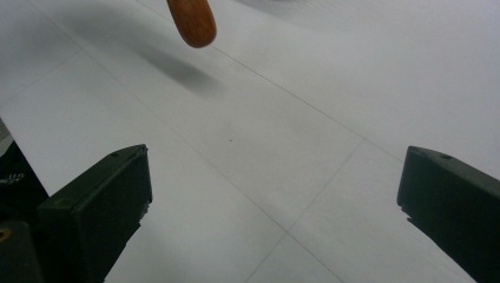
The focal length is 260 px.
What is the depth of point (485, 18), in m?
0.236
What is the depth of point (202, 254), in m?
0.175
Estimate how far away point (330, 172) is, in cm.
18.9
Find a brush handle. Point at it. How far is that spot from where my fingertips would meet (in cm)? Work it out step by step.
Where the fingertips would meet: at (269, 156), depth ~ 11.2 cm
Brush handle: at (191, 21), depth ~ 19.6 cm
Forward = object depth - fingertip depth = 19.6 - 11.2 = 8.4 cm
Right of the fingertips ~ -5.3 cm
Down from the fingertips ~ -9.8 cm
Distance = sqrt(forward**2 + right**2 + down**2) = sqrt(8.4**2 + (-5.3)**2 + (-9.8)**2) = 14.0 cm
